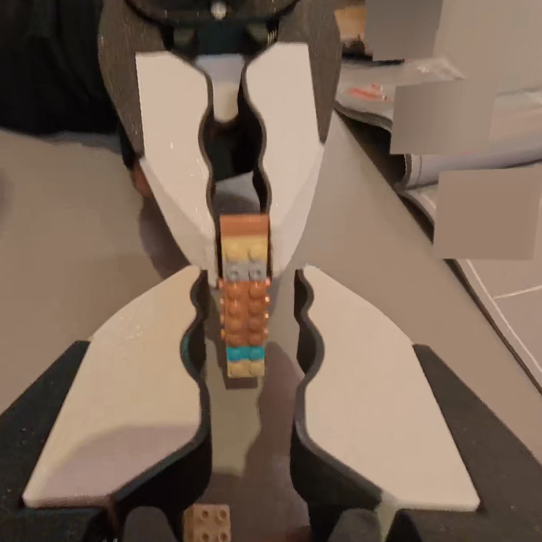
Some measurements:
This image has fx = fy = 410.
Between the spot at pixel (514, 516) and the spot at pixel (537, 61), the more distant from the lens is the spot at pixel (537, 61).
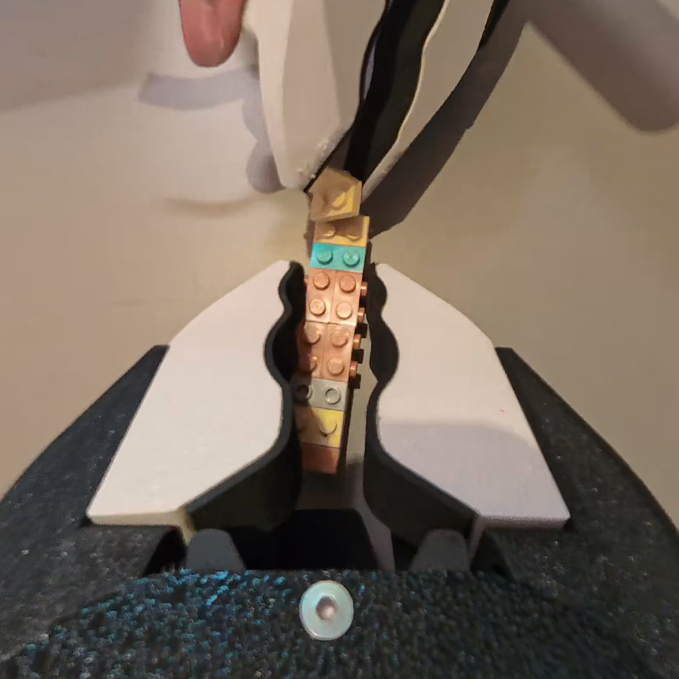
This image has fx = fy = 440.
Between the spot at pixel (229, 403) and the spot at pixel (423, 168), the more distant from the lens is the spot at pixel (423, 168).
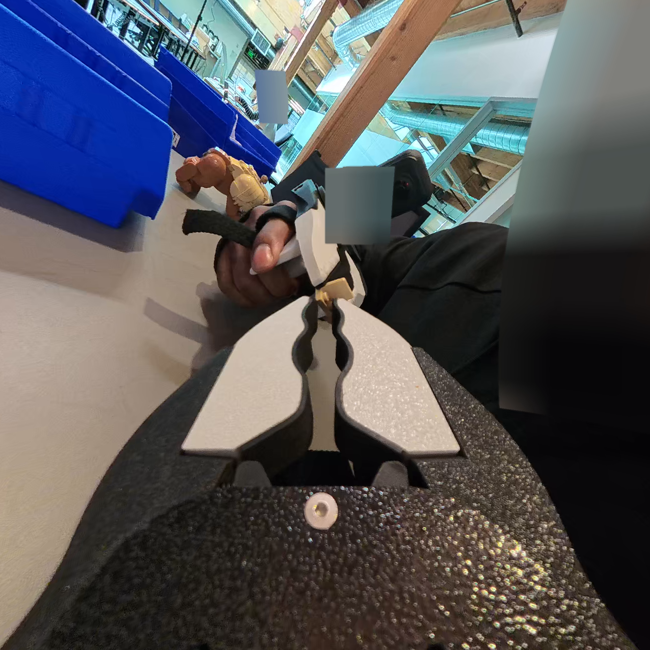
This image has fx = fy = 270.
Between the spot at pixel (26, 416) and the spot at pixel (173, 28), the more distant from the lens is the spot at pixel (173, 28).
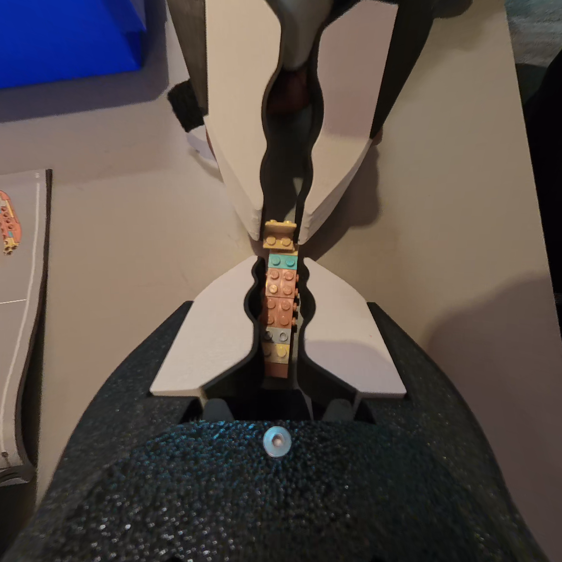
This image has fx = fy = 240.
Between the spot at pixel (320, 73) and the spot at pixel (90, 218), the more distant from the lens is the spot at pixel (90, 218).
